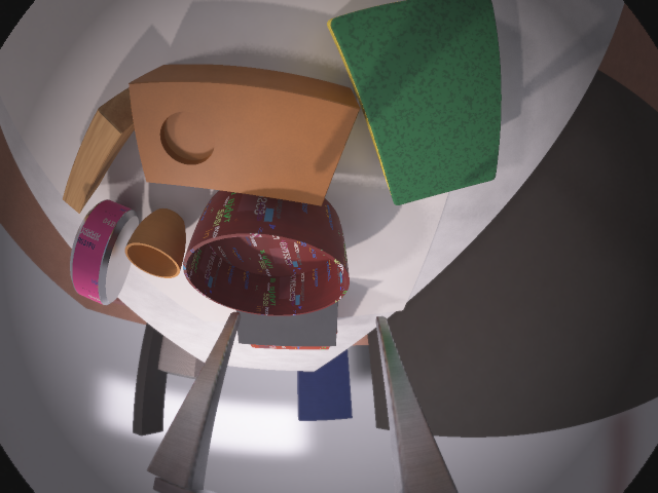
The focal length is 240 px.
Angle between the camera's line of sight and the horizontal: 36°
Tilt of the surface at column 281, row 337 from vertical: 39°
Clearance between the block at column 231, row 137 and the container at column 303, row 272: 1.0 centimetres
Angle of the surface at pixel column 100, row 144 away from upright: 90°
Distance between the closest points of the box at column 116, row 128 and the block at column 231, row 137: 0.8 centimetres
